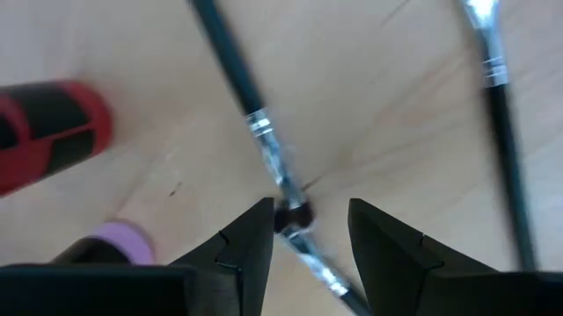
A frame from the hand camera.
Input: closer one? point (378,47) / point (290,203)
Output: The nearer to the camera, of point (378,47) and point (290,203), is point (378,47).
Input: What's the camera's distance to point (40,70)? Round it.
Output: The z-distance from the camera to point (40,70) is 12 cm.
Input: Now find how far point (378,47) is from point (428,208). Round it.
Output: A straight line from point (428,208) to point (378,47) would be 7 cm long.
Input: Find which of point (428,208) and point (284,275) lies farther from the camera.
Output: Checking point (428,208) against point (284,275), the farther from the camera turns out to be point (284,275).
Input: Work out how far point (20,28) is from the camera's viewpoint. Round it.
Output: In this image, the depth of point (20,28) is roughly 11 cm.
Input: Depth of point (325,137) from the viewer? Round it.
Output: Point (325,137) has a depth from the camera of 11 cm.
